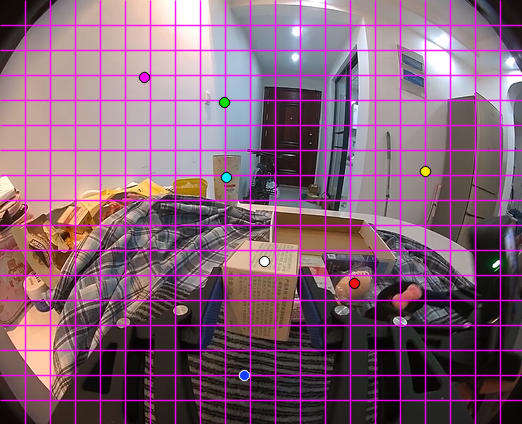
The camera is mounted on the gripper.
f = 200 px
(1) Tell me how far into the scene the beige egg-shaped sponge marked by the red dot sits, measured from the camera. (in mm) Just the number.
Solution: 244
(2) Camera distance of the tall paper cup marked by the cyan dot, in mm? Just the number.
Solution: 546
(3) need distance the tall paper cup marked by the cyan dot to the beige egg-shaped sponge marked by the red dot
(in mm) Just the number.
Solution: 427
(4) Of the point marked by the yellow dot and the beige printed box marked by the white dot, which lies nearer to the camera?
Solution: beige printed box marked by the white dot
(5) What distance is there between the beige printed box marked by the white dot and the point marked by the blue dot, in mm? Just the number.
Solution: 108
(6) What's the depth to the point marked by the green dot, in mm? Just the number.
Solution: 1602
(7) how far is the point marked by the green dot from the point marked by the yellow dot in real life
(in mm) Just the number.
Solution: 1997
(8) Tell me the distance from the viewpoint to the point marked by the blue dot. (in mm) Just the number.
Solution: 128
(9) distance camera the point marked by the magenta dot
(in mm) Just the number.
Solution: 583
